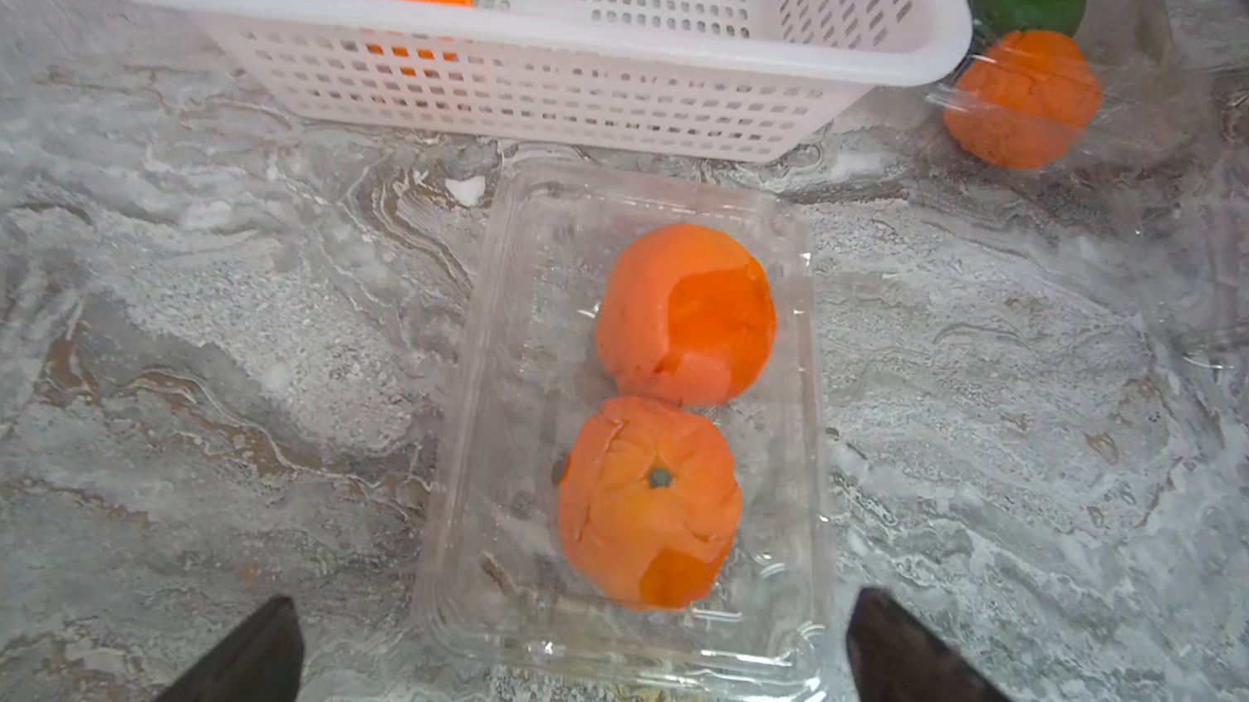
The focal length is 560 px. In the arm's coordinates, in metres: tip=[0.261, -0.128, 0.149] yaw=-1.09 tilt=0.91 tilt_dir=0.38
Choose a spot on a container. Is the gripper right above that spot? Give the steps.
Container: at (503, 602)
Going straight down, the gripper lands at: (536, 594)
Offset right in the image ≈ -0.013 m
Offset up in the image ≈ -0.002 m
Image right, in the arm's axes = (cos(yaw), sin(yaw)) = (cos(-1.09), sin(-1.09)) = (0.462, -0.887)
Image up, in the arm's axes = (-sin(yaw), cos(yaw)) = (0.887, 0.462)
Move = offset right × image right + offset up × image up = -0.013 × (0.462, -0.887) + (-0.002) × (0.887, 0.462) = (-0.008, 0.011) m
New position = tip + move = (0.261, -0.128) + (-0.008, 0.011) = (0.253, -0.117) m
Length of the move = √((-0.008)² + 0.011²) = 0.014 m
Lined up (within 0.02 m)? 0.014 < 0.02, so yes
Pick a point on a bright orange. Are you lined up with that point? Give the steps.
Bright orange: at (647, 491)
Going straight down, the gripper lands at: (536, 594)
Offset right in the image ≈ 0.031 m
Offset up in the image ≈ 0.030 m
Image right, in the arm's axes = (cos(yaw), sin(yaw)) = (cos(-1.09), sin(-1.09)) = (0.462, -0.887)
Image up, in the arm's axes = (-sin(yaw), cos(yaw)) = (0.887, 0.462)
Move = offset right × image right + offset up × image up = 0.031 × (0.462, -0.887) + 0.030 × (0.887, 0.462) = (0.041, -0.014) m
New position = tip + move = (0.261, -0.128) + (0.041, -0.014) = (0.302, -0.142) m
Length of the move = √(0.041² + (-0.014)²) = 0.043 m
Lined up (within 0.02 m)? 0.043 ≥ 0.02, so no
